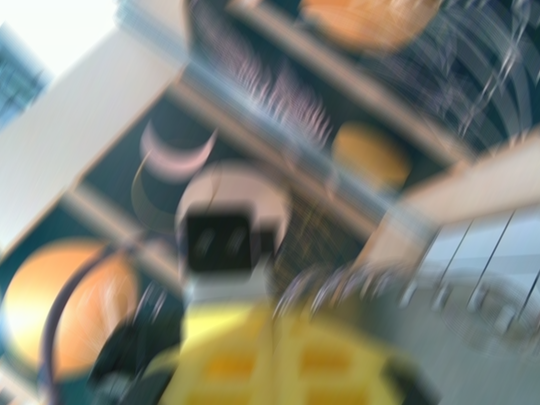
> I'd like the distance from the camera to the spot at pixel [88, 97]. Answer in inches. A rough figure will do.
31
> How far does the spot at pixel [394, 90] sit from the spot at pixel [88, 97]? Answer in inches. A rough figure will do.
27
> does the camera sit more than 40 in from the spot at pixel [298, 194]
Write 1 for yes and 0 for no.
0
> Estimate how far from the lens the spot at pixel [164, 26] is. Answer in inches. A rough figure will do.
32
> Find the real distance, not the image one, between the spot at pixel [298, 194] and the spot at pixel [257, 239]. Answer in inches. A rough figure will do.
24
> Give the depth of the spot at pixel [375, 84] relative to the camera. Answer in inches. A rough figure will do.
21
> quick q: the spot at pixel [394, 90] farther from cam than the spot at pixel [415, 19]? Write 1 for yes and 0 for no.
1
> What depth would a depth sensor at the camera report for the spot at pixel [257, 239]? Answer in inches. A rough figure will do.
8
